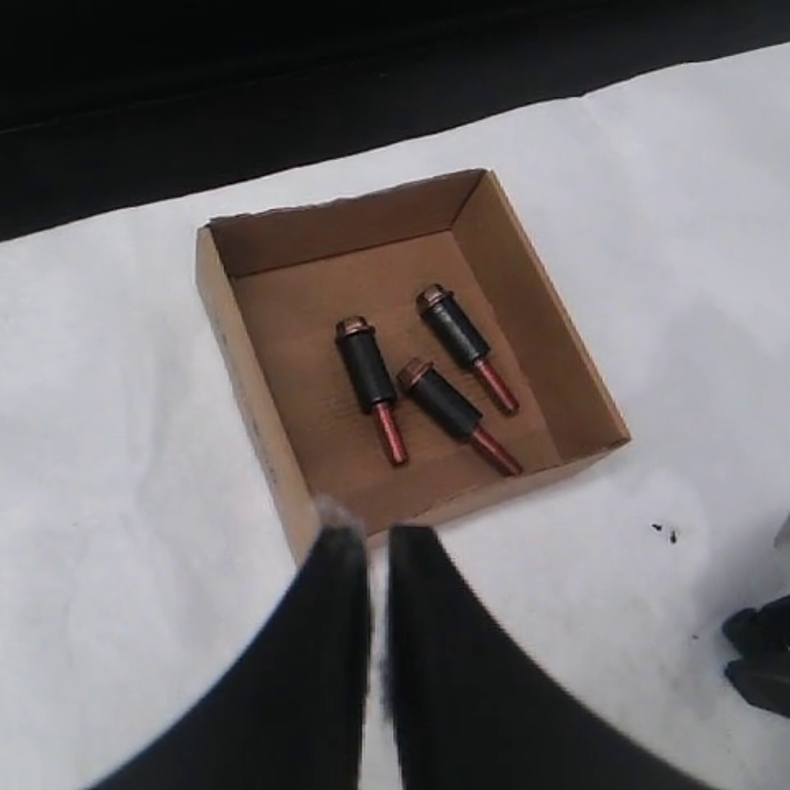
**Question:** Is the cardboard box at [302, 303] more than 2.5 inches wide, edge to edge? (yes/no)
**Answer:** yes

